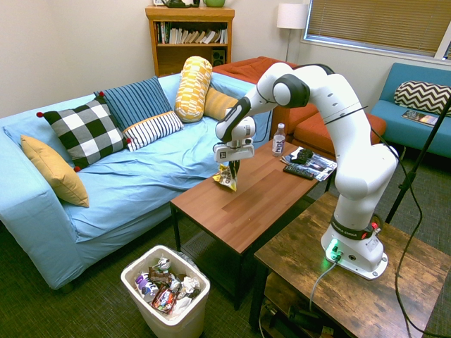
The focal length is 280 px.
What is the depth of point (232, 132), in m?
1.133
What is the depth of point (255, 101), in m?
1.007
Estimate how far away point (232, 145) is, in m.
1.291
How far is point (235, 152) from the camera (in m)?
1.332
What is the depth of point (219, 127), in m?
1.154
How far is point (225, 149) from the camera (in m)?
1.309
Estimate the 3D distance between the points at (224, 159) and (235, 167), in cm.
7.9
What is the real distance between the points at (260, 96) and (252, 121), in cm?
21.0
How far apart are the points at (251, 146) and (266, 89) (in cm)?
40.9
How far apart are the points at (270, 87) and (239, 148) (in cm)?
43.2
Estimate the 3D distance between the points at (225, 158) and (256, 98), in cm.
39.8
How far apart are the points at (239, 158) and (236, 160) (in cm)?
1.8
